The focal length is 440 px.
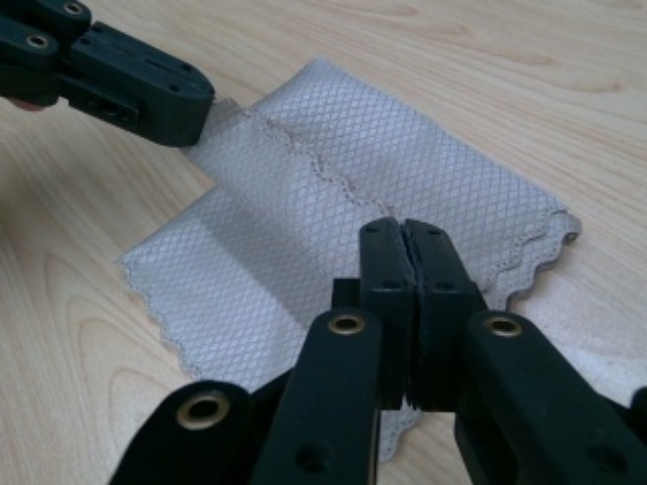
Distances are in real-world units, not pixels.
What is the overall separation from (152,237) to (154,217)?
19 millimetres

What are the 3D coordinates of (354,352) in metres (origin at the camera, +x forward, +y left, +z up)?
(0.063, -0.005, -0.016)

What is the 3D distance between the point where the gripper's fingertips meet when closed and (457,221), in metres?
0.03

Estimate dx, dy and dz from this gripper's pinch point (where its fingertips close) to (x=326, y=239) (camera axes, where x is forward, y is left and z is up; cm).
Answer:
(0.5, 1.8, 0.7)

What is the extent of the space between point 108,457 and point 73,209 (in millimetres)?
123

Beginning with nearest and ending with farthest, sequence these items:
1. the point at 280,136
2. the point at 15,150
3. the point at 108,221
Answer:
1. the point at 280,136
2. the point at 108,221
3. the point at 15,150

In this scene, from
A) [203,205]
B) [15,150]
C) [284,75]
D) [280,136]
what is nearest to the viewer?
[280,136]

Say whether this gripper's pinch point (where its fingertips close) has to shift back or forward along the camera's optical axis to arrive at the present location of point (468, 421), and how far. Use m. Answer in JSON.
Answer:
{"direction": "back", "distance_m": 0.040}

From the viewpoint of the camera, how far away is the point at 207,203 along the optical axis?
19.0 cm

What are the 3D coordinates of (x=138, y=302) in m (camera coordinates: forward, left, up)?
(0.180, 0.072, -0.024)

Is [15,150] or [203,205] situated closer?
[203,205]

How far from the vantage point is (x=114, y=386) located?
16.3 centimetres

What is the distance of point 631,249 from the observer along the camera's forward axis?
13.9cm

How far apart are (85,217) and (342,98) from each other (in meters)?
0.14

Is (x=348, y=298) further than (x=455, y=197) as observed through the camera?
No

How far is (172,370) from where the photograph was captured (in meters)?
0.16

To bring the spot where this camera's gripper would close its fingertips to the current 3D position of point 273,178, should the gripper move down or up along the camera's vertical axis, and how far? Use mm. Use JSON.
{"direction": "up", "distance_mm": 25}

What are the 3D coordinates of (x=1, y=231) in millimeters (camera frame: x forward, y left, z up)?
(226, 155, 5)

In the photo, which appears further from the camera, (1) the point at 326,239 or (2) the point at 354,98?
(2) the point at 354,98

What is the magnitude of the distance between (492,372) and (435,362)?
16 millimetres

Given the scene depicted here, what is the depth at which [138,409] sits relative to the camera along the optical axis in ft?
0.51

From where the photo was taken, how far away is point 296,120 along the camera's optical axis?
0.17 m

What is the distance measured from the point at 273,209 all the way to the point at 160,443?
82 millimetres

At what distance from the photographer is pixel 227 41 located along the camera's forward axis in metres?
0.27

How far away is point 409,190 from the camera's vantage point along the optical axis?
0.447 feet

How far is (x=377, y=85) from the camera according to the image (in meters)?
0.22

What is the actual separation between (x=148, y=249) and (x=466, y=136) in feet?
0.46
